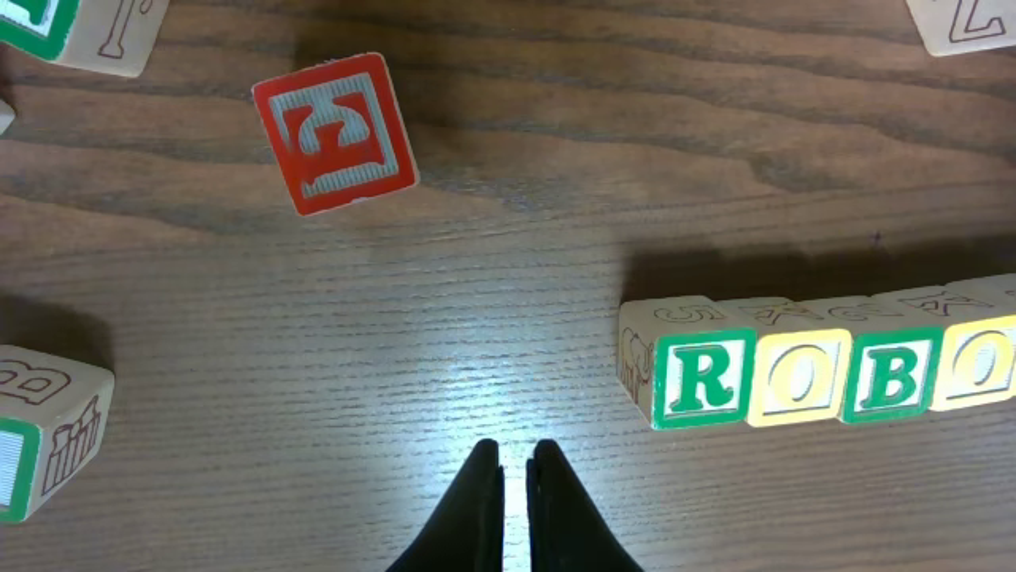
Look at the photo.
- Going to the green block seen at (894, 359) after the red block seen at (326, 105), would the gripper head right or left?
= right
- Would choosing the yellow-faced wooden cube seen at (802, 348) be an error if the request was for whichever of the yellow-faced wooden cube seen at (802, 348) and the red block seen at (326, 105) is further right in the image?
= no
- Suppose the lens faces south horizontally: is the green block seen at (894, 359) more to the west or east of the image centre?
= west
